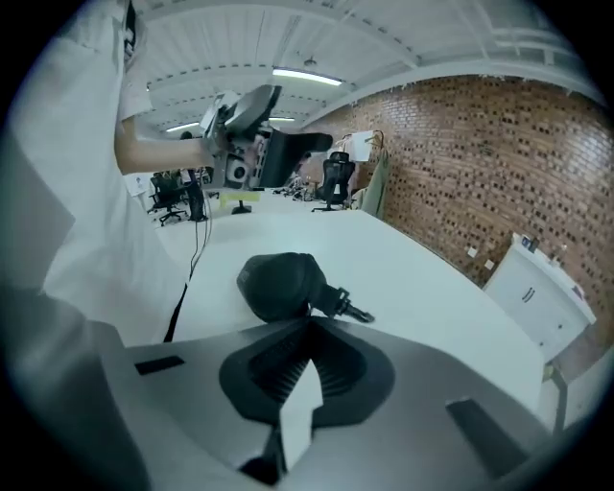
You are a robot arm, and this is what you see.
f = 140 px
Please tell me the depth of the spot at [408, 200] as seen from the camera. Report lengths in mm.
1880 millimetres.

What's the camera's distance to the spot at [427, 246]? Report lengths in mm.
1700 millimetres.

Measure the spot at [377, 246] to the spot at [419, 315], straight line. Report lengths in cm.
21.1 centimetres.

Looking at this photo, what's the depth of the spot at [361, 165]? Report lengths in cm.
259.7 centimetres.

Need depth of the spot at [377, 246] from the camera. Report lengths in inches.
14.7 inches.

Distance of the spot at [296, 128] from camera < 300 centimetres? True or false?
False.

